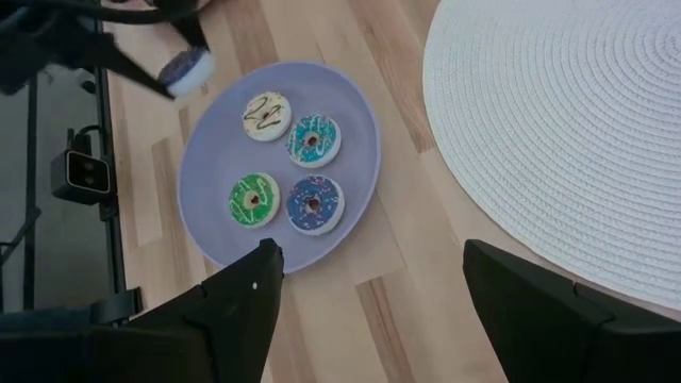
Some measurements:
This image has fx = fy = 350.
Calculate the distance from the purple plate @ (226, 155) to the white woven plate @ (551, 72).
about 28.9 cm
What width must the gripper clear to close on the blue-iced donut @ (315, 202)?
about 4.8 cm
